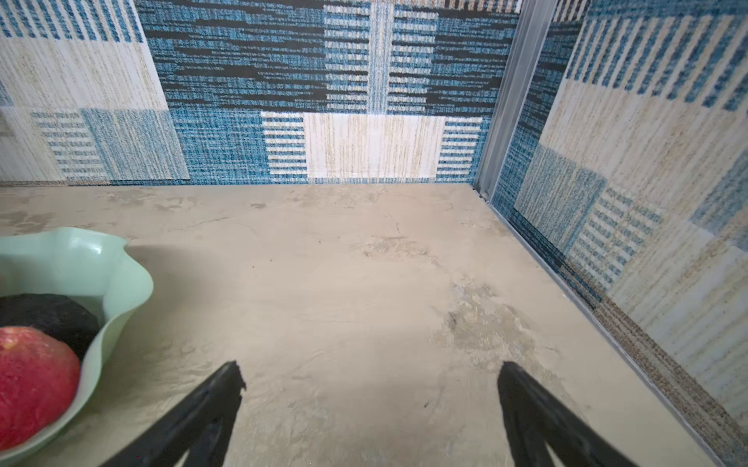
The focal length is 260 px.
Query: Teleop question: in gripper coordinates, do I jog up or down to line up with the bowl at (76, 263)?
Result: Down.
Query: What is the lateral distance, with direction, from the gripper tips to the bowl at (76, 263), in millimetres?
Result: 249 mm to the left.
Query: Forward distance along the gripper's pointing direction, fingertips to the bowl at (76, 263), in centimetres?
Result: 13.0 cm.
